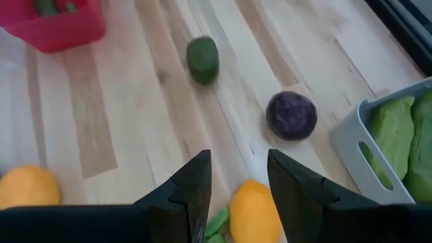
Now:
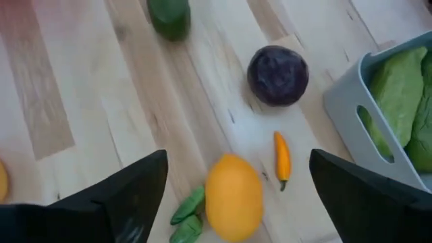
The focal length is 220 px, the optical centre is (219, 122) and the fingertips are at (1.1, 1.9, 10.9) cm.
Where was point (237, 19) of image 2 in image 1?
[256, 69]
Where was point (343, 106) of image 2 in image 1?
[347, 142]
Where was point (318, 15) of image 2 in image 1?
[323, 67]
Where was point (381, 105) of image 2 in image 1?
[379, 142]
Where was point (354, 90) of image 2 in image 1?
[355, 129]
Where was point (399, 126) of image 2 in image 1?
[396, 161]
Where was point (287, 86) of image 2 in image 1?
[299, 124]
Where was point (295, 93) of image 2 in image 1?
[306, 130]
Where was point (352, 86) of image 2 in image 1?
[353, 126]
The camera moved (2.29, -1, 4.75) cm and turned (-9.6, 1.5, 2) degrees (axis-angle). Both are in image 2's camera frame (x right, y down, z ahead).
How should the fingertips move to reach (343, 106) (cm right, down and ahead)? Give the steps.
Same point in image 1: (347, 142)
Lens distortion: small
With the camera's turn undone = (347, 142) rotated by (9.6, -1.5, -2) degrees = (339, 101)
Shift in y = 101 − 106 = -5 px, too small to triangulate
Depth by eye ≈ 22.9 cm
Right of the camera = (x − centre x) × depth / focal length = (343 − 219) × 22.9 / 220 = 12.9 cm
Down from the camera = (y − centre y) × depth / focal length = (106 − 122) × 22.9 / 220 = -1.7 cm
From the fingertips = (right, down, depth) − fingertips = (12.9, -1.7, 22.9) − (1.1, 1.9, 10.9) = (11.8, -3.6, 12.0) cm
Between the fingers? no
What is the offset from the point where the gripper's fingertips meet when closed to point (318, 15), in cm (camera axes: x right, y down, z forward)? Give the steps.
Same point in image 1: (323, 67)
Lens distortion: small
With the camera's turn undone = (323, 67) rotated by (9.6, -1.5, -2) degrees = (319, 23)
Shift in y = 23 − 15 = 8 px, too small to triangulate
Depth by eye ≈ 28.9 cm
Right of the camera ≈ 13.1 cm
Down from the camera ≈ -14.3 cm
From the fingertips = (right, down, depth) − fingertips = (13.1, -14.3, 28.9) − (1.1, 1.9, 10.9) = (12.0, -16.2, 18.0) cm
Between the fingers? no
